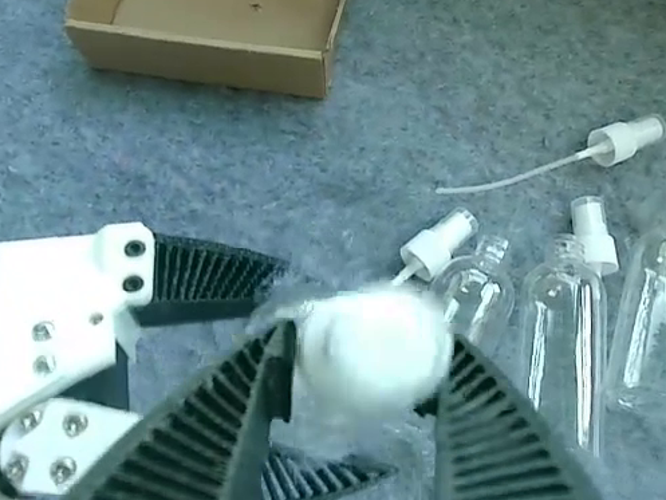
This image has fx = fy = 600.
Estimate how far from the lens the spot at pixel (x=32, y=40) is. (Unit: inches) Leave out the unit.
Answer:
15.5
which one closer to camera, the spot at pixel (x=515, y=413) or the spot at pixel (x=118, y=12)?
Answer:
spot at pixel (x=515, y=413)
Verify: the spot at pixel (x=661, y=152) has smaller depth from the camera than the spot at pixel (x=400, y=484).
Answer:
no
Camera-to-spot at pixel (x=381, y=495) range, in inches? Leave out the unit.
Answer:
11.4
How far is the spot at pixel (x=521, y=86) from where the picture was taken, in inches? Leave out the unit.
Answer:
14.6
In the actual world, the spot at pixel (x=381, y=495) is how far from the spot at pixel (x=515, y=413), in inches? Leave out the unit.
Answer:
8.3
